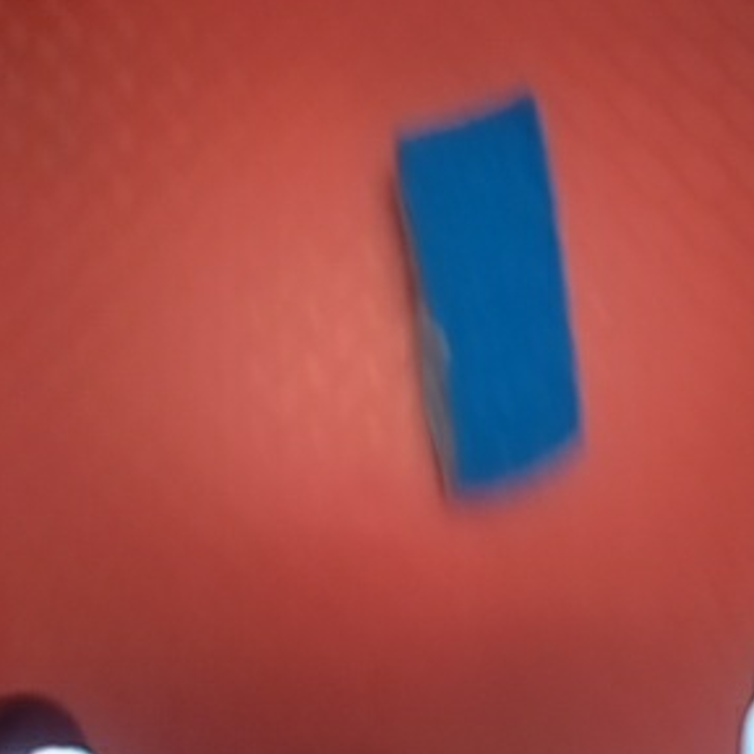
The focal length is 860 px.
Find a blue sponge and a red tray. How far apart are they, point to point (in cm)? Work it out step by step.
Blue sponge: pixel (499, 361), depth ≈ 15.4 cm
Red tray: pixel (35, 400), depth ≈ 17.1 cm
Difference across the image ≈ 9.2 cm
Depth difference = 17.1 - 15.4 = 1.7 cm
Distance = √(difference across the image² + depth difference²) = √(9.2² + 1.7²) = 9.4 cm
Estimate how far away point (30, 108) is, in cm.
17.2
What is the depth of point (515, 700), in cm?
17.6
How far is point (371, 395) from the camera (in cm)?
17.6
